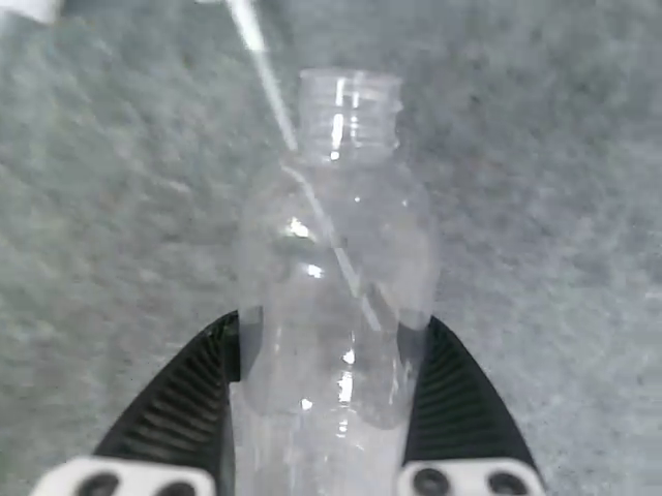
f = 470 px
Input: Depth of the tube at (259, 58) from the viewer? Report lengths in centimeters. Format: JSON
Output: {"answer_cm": 13.9}
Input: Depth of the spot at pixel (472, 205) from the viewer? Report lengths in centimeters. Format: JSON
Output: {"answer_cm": 16.1}
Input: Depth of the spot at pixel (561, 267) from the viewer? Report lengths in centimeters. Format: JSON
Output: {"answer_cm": 17.3}
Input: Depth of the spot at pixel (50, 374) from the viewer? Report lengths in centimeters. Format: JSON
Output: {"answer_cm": 16.4}
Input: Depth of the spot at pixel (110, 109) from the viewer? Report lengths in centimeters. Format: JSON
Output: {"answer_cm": 13.9}
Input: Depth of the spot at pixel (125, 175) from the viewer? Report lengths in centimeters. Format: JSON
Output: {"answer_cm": 14.6}
